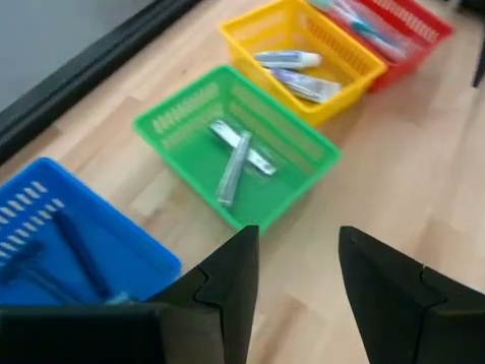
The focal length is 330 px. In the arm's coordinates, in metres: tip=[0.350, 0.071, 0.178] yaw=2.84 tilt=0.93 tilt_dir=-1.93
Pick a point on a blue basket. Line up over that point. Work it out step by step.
Blue basket: at (35, 244)
Where the gripper would land: (266, 334)
Error right in the image ≈ -0.200 m
Error up in the image ≈ 0.066 m
Image right, in the arm's axes = (cos(yaw), sin(yaw)) = (cos(2.84), sin(2.84)) = (-0.955, 0.297)
Image up, in the arm's axes = (-sin(yaw), cos(yaw)) = (-0.297, -0.955)
Move = error right × image right + error up × image up = -0.200 × (-0.955, 0.297) + 0.066 × (-0.297, -0.955) = (0.171, -0.122) m
Goal = tip + move = (0.350, 0.071) + (0.171, -0.122) = (0.521, -0.051) m
Length of the move = √(0.171² + (-0.122)²) = 0.210 m
Lined up before moving (within 0.02 m)? 0.210 ≥ 0.02, so no
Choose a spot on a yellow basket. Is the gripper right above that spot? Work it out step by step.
Yellow basket: at (301, 56)
Where the gripper would land: (266, 334)
Error right in the image ≈ 0.035 m
Error up in the image ≈ 0.295 m
Image right, in the arm's axes = (cos(yaw), sin(yaw)) = (cos(2.84), sin(2.84)) = (-0.955, 0.297)
Image up, in the arm's axes = (-sin(yaw), cos(yaw)) = (-0.297, -0.955)
Move = error right × image right + error up × image up = 0.035 × (-0.955, 0.297) + 0.295 × (-0.297, -0.955) = (-0.121, -0.271) m
Goal = tip + move = (0.350, 0.071) + (-0.121, -0.271) = (0.229, -0.200) m
Length of the move = √((-0.121)² + (-0.271)²) = 0.297 m
Lined up (within 0.02 m)? 0.297 ≥ 0.02, so no
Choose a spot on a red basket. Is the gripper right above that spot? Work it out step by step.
Red basket: at (402, 24)
Where the gripper would land: (266, 334)
Error right in the image ≈ 0.168 m
Error up in the image ≈ 0.362 m
Image right, in the arm's axes = (cos(yaw), sin(yaw)) = (cos(2.84), sin(2.84)) = (-0.955, 0.297)
Image up, in the arm's axes = (-sin(yaw), cos(yaw)) = (-0.297, -0.955)
Move = error right × image right + error up × image up = 0.168 × (-0.955, 0.297) + 0.362 × (-0.297, -0.955) = (-0.268, -0.296) m
Goal = tip + move = (0.350, 0.071) + (-0.268, -0.296) = (0.082, -0.225) m
Length of the move = √((-0.268)² + (-0.296)²) = 0.399 m
Lined up (within 0.02 m)? 0.399 ≥ 0.02, so no
